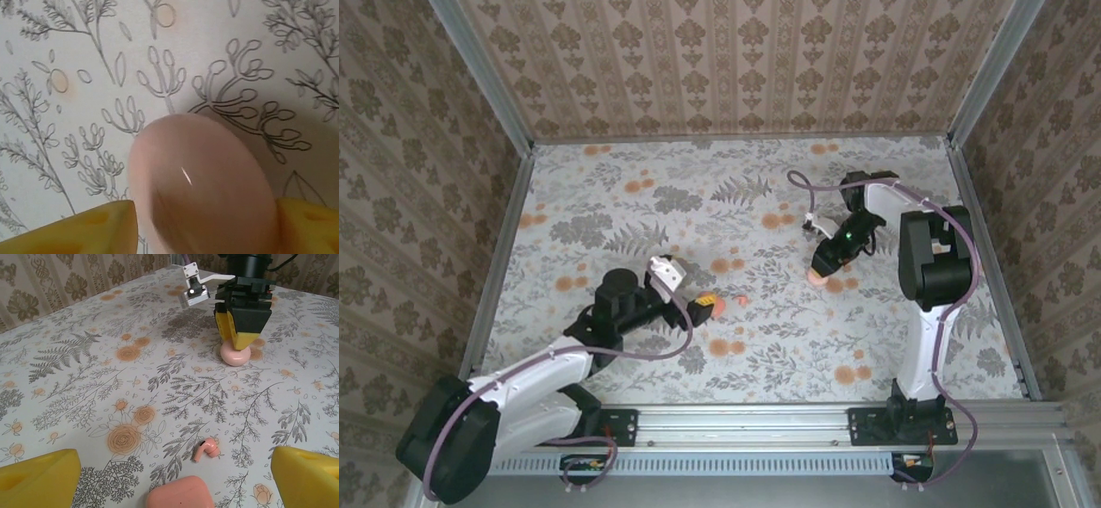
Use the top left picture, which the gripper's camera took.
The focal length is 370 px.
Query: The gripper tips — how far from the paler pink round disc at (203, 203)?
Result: I'd put it at 1.4 centimeters.
